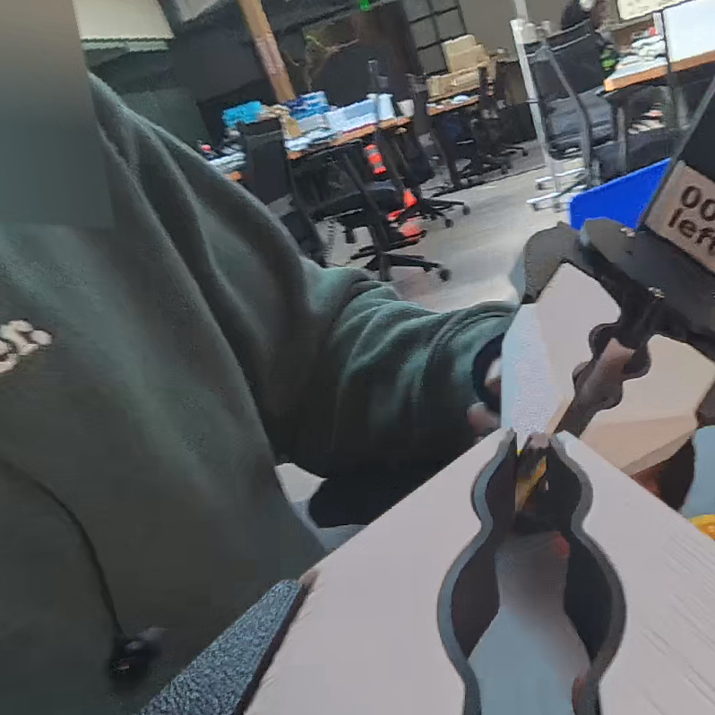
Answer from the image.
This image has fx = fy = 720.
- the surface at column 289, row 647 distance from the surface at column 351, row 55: 591.7 cm.
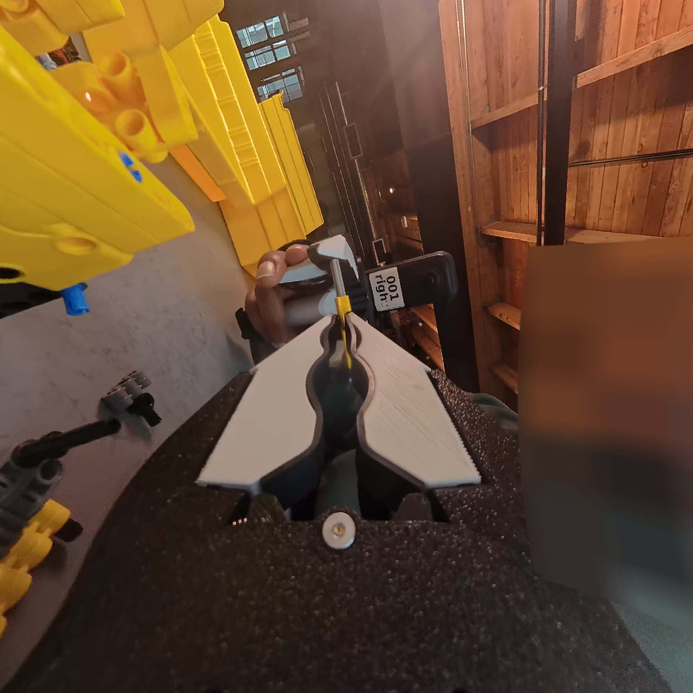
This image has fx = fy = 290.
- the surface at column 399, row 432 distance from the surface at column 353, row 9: 524.3 cm.
